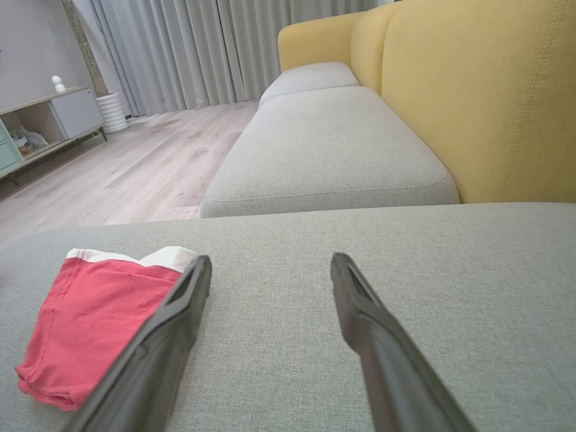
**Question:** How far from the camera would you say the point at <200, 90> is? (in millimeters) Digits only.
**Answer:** 3630

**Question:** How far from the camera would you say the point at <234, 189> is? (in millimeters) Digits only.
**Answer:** 667

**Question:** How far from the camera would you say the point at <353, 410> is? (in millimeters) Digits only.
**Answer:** 212

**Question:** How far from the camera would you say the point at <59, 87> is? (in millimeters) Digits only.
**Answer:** 2520

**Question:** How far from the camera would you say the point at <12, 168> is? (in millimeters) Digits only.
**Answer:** 1824

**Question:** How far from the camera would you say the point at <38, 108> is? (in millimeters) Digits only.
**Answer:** 2237

